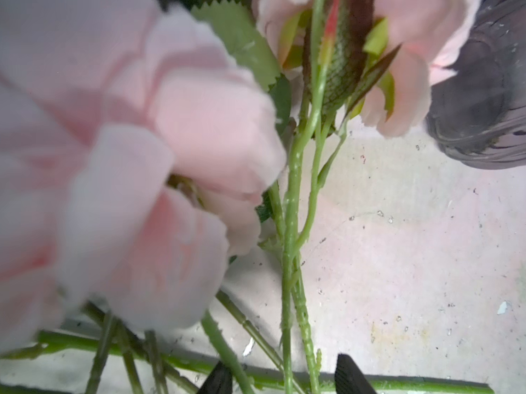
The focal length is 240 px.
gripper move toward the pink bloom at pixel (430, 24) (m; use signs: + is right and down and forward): (0.04, -0.10, 0.02)
